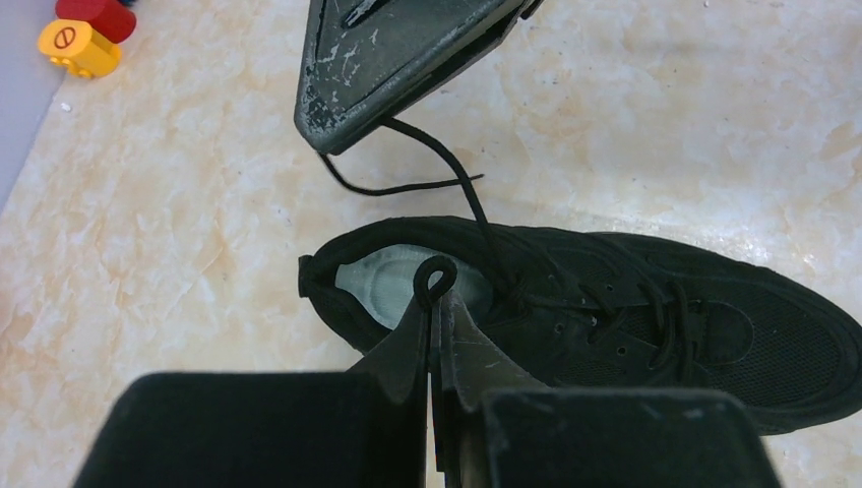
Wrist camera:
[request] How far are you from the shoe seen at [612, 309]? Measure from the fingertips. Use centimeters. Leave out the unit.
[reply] 8.9
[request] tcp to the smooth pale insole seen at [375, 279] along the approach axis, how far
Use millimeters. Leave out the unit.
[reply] 52
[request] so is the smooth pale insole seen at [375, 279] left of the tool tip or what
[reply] Yes
